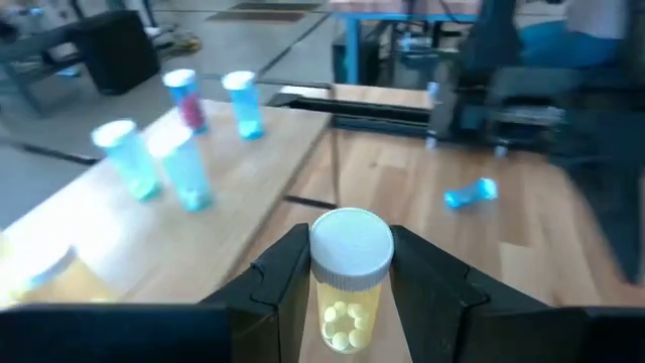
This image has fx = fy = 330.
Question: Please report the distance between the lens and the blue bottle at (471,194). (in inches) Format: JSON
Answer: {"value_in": 16.9}

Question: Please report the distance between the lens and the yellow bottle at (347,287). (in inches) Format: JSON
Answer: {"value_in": 3.6}

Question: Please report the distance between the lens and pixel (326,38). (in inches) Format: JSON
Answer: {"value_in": 141.5}

